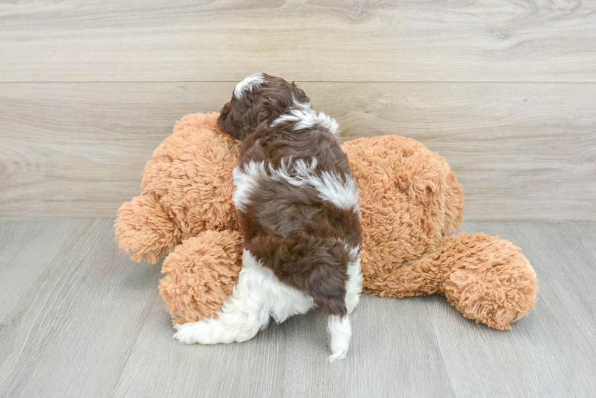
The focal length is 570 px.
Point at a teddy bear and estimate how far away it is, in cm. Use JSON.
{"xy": [388, 228], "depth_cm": 67.2}
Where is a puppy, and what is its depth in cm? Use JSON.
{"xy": [288, 217], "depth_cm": 58.8}
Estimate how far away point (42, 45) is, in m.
0.771
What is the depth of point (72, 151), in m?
0.837
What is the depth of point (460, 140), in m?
0.802
